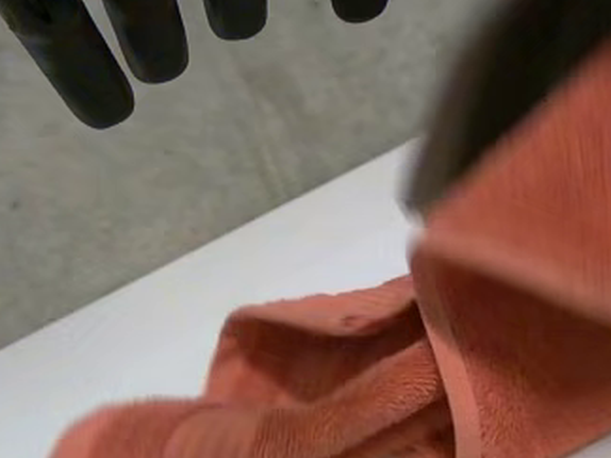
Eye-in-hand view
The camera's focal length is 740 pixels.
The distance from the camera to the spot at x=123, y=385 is 466 millimetres.
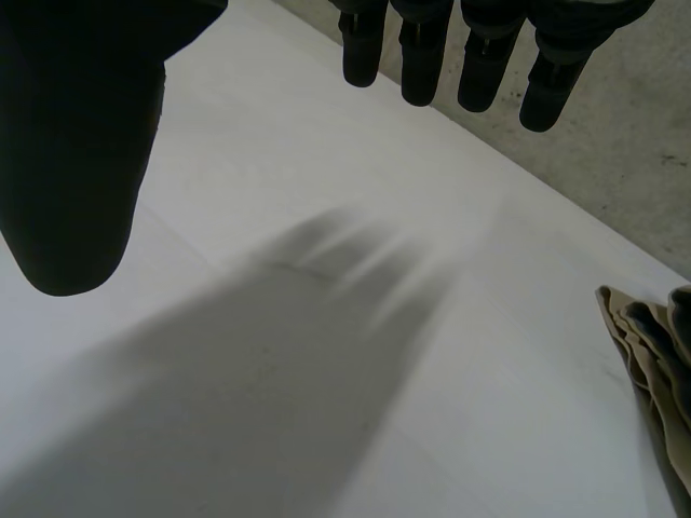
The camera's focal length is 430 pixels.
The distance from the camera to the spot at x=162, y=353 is 141 millimetres.
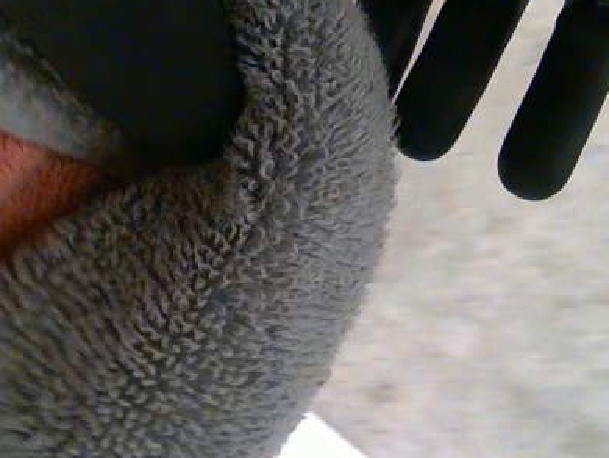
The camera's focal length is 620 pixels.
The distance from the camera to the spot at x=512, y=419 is 628 millimetres.
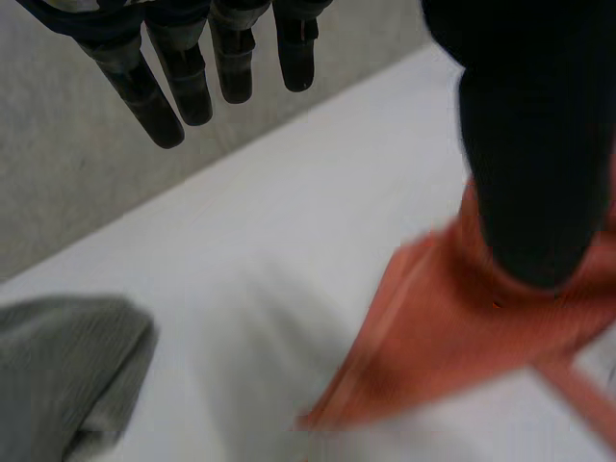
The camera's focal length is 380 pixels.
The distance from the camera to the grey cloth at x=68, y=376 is 250 millimetres.
